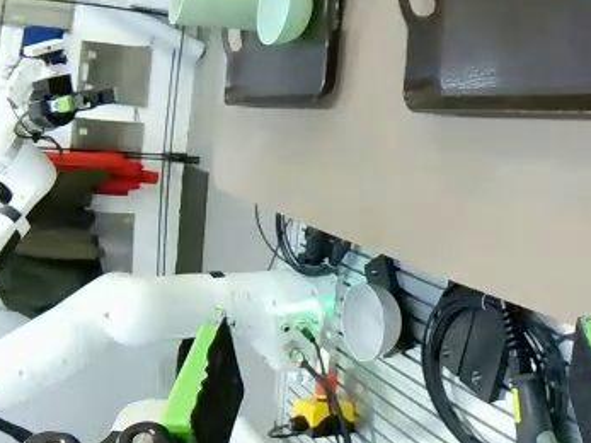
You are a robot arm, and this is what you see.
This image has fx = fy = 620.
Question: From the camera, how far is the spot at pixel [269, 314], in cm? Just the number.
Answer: 106.2

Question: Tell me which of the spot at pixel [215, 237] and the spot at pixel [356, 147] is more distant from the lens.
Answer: spot at pixel [215, 237]

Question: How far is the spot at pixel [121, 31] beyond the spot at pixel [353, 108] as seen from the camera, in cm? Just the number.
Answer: 337.7

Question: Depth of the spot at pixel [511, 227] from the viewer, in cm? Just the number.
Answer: 50.6

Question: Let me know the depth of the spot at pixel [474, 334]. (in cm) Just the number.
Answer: 73.1

